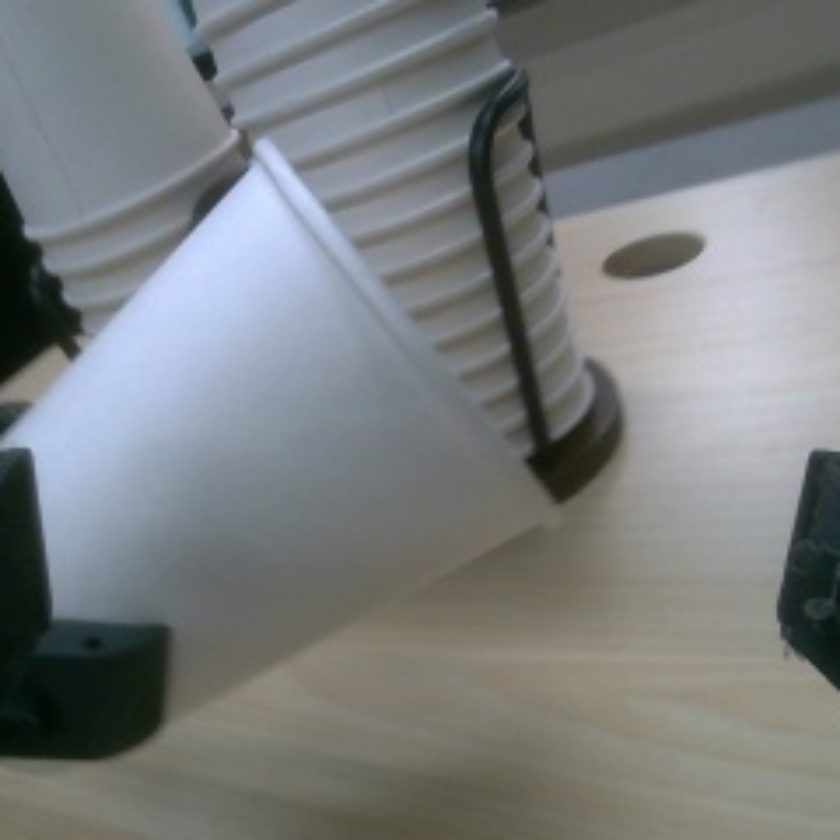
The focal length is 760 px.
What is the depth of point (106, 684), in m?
0.12
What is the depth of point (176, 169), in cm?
25.5
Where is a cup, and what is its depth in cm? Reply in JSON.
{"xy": [281, 470], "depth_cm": 11.5}
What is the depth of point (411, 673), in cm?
22.2
